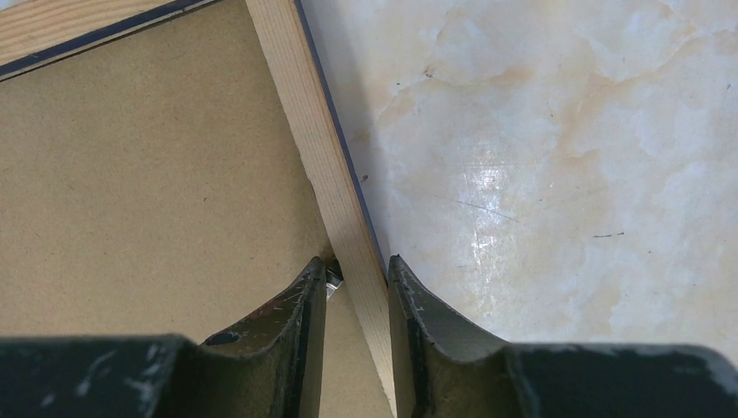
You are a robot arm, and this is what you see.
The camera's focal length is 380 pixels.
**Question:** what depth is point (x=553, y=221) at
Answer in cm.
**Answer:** about 15.5 centimeters

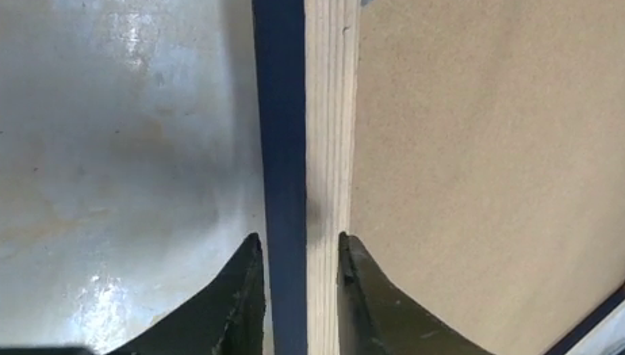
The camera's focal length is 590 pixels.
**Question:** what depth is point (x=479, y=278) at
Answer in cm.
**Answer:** about 27.8 centimeters

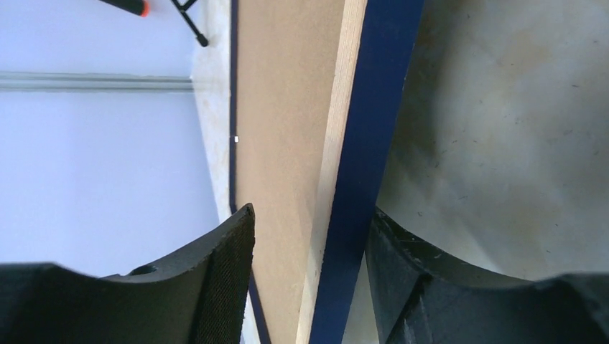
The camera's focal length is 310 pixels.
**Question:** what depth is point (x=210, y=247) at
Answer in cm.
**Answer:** about 9.2 centimeters

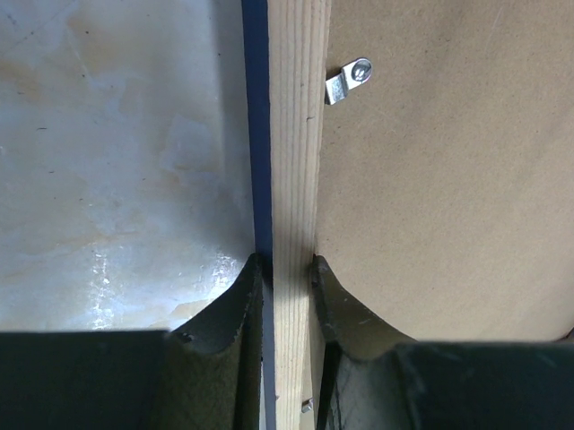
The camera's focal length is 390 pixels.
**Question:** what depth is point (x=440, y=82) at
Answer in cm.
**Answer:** about 13.2 centimeters

